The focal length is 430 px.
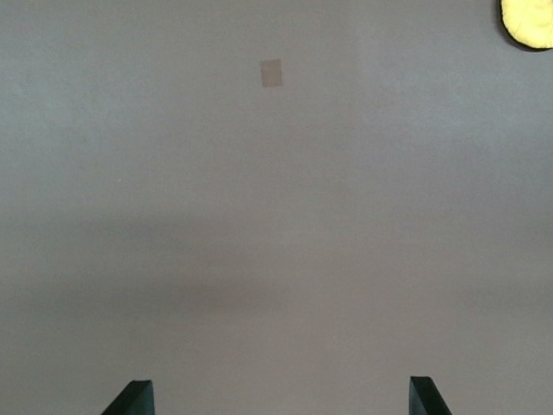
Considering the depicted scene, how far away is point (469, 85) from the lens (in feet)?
1.621

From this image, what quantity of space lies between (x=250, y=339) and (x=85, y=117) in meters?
0.335

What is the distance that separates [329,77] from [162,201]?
0.248 metres

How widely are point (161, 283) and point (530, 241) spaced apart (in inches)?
18.26

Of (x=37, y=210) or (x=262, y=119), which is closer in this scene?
(x=262, y=119)

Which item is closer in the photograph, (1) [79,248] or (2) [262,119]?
(2) [262,119]

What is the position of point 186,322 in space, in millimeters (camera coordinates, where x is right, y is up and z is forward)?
(-113, -147, 554)

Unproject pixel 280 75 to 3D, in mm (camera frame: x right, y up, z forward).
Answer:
(5, 153, 508)

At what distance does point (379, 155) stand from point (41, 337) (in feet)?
1.592

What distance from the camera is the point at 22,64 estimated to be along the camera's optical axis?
528 mm

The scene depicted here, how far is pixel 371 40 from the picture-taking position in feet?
1.629

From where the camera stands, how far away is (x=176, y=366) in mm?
563

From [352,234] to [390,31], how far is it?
0.241m

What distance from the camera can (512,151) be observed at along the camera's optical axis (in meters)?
0.499

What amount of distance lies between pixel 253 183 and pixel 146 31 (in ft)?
0.692

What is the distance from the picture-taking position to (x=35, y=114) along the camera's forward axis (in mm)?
534

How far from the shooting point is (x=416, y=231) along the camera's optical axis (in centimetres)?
51.9

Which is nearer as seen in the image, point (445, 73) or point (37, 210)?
point (445, 73)

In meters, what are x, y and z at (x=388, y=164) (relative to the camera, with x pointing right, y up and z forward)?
(0.135, 0.051, 0.512)

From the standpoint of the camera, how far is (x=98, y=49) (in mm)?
519

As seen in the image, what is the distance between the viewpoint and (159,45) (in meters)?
0.514
